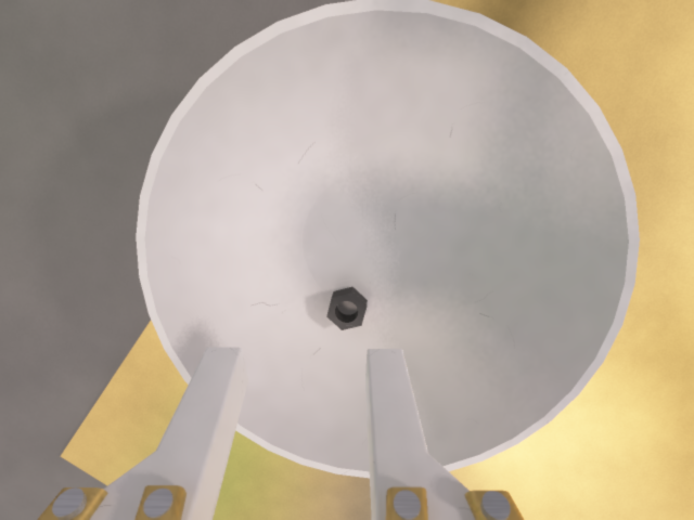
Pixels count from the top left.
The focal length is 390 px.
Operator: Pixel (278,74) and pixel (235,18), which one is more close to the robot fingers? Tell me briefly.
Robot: I'd say pixel (278,74).
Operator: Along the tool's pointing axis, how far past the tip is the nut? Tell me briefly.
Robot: Close to 6.2 cm.
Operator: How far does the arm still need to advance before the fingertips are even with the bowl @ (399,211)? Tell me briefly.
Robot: Looks like 8.0 cm.
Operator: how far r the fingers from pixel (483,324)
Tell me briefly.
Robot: 9.3 cm away.
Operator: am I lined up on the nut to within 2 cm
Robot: nope
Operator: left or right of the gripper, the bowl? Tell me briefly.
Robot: Pretty sure it's right.
